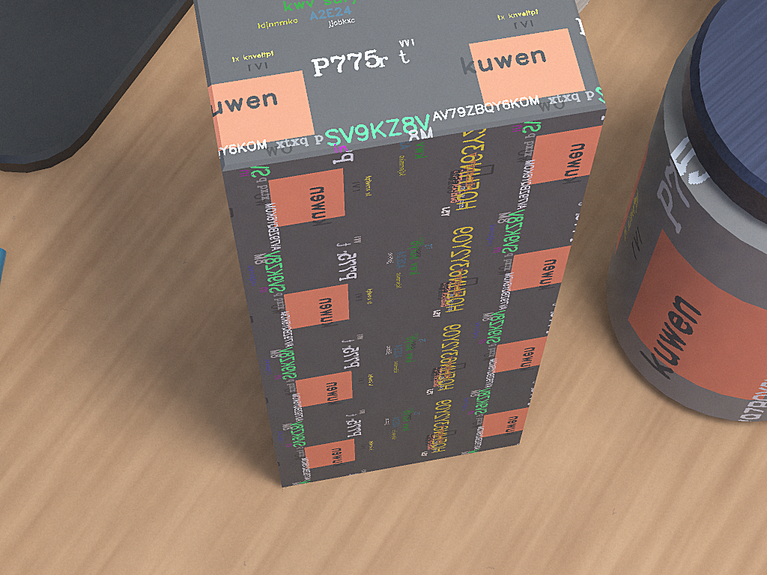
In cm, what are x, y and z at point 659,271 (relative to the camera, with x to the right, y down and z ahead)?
(7.8, -0.5, 42.7)

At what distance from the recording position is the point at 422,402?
0.42 meters

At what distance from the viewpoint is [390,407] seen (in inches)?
16.68

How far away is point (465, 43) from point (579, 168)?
37 millimetres

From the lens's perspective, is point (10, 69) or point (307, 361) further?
point (10, 69)

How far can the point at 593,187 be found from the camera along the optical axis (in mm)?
516

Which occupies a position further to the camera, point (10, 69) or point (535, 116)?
point (10, 69)

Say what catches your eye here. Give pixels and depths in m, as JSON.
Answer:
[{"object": "box", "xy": [399, 213], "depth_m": 0.318}]

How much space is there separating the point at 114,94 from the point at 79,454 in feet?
0.42

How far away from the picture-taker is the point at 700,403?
470 millimetres

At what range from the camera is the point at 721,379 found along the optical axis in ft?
1.47

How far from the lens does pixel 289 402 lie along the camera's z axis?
0.41 metres

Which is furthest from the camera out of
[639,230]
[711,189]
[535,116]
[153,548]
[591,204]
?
[591,204]

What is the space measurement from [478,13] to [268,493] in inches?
8.36

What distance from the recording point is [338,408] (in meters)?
0.42

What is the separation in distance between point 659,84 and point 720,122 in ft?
0.55

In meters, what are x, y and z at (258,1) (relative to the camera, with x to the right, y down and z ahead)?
(-0.025, -0.057, 0.304)

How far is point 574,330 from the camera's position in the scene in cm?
49.4
